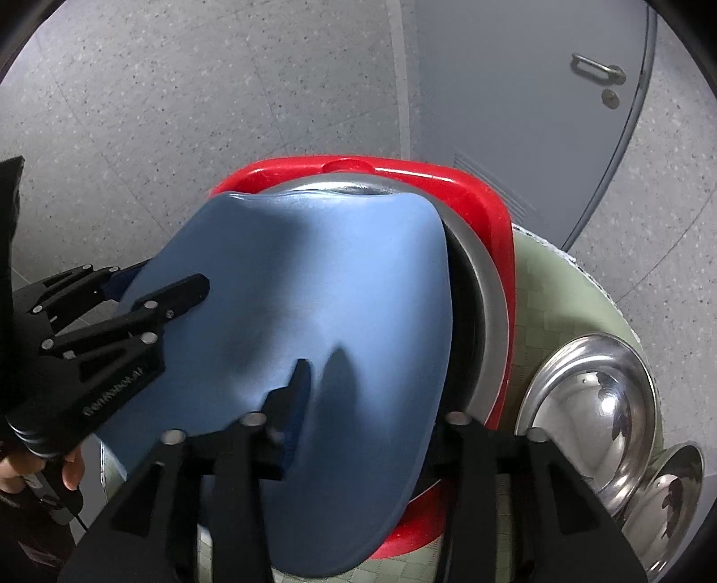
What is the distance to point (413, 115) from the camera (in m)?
1.021

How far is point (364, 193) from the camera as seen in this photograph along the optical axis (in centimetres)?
15.0

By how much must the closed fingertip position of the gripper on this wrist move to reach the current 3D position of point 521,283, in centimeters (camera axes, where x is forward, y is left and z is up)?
(6.0, -13.1, 4.4)

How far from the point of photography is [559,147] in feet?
1.784

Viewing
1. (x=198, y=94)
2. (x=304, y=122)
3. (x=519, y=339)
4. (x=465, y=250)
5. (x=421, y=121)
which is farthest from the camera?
(x=421, y=121)

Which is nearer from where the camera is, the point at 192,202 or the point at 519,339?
the point at 519,339

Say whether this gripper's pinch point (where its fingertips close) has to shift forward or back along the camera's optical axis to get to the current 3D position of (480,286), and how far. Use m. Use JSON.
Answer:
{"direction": "back", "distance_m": 0.020}

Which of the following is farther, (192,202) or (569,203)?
(192,202)

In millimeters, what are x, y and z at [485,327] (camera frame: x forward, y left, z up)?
(101, -53, -13)

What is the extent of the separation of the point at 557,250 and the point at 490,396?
186mm

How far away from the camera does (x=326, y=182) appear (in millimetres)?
159

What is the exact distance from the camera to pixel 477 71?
0.612 metres

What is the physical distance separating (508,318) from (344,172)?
0.126 metres

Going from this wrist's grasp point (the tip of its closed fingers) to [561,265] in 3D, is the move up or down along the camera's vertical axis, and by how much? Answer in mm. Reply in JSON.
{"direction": "up", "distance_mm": 61}

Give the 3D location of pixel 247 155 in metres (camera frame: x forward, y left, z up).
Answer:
(0.867, 0.392, 0.504)

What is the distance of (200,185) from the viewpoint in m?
0.847

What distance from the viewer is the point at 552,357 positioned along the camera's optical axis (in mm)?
116

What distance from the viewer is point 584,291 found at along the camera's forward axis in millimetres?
174

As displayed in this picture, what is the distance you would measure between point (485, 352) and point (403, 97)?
1.217m

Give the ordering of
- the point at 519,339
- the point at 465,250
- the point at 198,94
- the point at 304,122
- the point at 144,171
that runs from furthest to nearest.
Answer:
the point at 304,122 > the point at 144,171 > the point at 198,94 > the point at 519,339 > the point at 465,250

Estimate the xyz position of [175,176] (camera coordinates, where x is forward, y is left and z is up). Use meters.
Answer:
(0.758, 0.628, 0.414)

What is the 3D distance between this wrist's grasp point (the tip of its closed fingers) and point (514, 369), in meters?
0.116

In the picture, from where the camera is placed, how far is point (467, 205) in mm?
150

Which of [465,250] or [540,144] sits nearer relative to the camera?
[465,250]

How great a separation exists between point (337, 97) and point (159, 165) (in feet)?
2.268

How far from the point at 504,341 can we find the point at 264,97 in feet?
3.244

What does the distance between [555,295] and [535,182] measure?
0.785 meters
